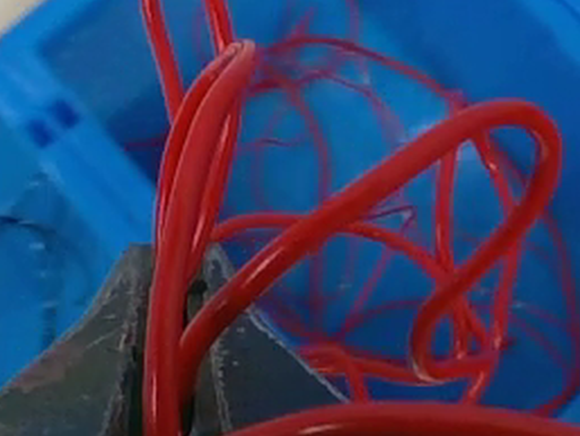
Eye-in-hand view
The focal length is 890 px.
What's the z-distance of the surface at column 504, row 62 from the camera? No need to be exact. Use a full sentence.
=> From the lens, the surface at column 504, row 62 is about 0.34 m away.
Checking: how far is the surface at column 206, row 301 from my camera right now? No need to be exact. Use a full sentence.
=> The distance from the camera to the surface at column 206, row 301 is 0.11 m.
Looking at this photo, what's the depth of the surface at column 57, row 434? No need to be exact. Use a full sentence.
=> The distance between the lens and the surface at column 57, row 434 is 0.07 m.
